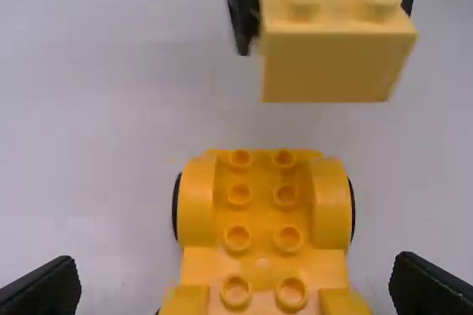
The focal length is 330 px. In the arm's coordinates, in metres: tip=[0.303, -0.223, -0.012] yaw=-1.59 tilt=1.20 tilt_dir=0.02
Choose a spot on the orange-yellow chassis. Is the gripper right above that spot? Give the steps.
Orange-yellow chassis: pixel (263, 237)
Spot straight below the gripper: (238, 276)
Error right in the image ≈ 0.009 m
Error up in the image ≈ 0.013 m
Image right, in the arm's axes = (cos(yaw), sin(yaw)) = (cos(-1.59), sin(-1.59)) = (-0.019, -1.000)
Image up, in the arm's axes = (-sin(yaw), cos(yaw)) = (1.000, -0.019)
Move = error right · image right + error up · image up = 0.009 · (-0.019, -1.000) + 0.013 · (1.000, -0.019) = (0.013, -0.009) m
New position = tip + move = (0.303, -0.223) + (0.013, -0.009) = (0.316, -0.232) m
Distance to move = √(0.013² + (-0.009)²) = 0.016 m
Lined up (within 0.02 m)? 0.016 < 0.02, so yes
